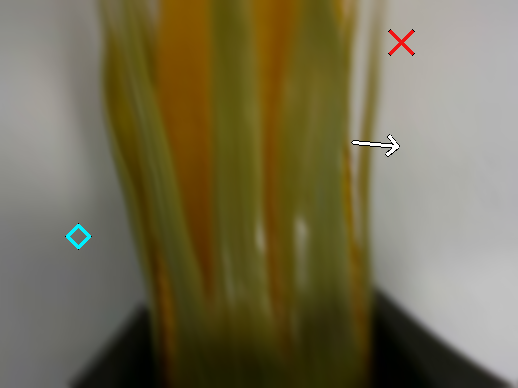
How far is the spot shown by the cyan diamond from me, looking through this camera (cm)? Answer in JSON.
{"result_cm": 12.2}
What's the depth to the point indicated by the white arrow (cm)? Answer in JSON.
{"result_cm": 12.9}
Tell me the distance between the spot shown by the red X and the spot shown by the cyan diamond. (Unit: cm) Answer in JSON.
{"result_cm": 9.6}
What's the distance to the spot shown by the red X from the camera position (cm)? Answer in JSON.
{"result_cm": 12.8}
